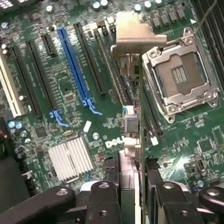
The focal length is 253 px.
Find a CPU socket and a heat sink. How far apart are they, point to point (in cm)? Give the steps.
CPU socket: at (181, 75), depth ≈ 30.1 cm
Heat sink: at (68, 158), depth ≈ 29.7 cm
Gap across the image ≈ 16.6 cm
Depth gap = 30.1 − 29.7 = 0.4 cm
Straight-line distance = √(gap across the image² + depth gap²) = √(16.6² + 0.4²) = 16.6 cm
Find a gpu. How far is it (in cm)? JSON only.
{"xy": [132, 123], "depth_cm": 14.9}
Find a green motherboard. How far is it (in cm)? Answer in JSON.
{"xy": [213, 142], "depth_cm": 30.5}
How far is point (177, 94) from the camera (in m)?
0.30
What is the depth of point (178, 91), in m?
0.30
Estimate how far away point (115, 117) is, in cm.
30.4
